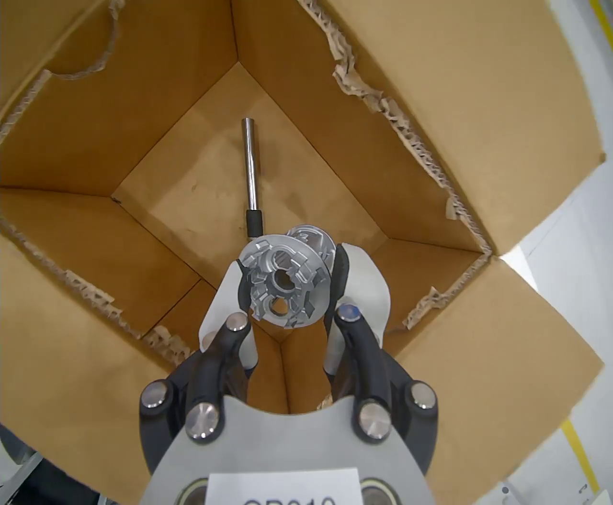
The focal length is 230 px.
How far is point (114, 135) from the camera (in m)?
0.201
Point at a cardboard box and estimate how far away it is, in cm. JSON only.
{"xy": [122, 193], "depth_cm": 26.6}
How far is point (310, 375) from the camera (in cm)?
23.3
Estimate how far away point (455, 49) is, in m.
0.137
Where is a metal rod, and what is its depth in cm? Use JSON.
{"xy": [247, 123], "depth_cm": 26.0}
